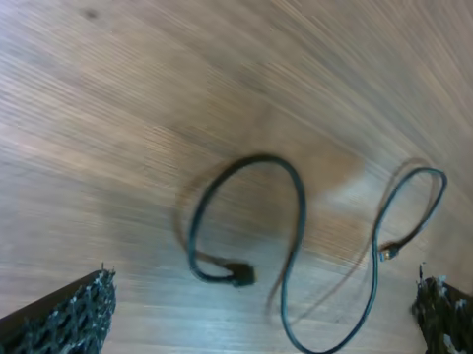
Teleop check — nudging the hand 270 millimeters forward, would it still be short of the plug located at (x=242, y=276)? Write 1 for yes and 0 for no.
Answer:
0
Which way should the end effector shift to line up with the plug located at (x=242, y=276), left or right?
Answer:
I'd say left.
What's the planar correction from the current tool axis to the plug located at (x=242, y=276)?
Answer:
It's 25 millimeters left and 138 millimeters down in the gripper's frame.
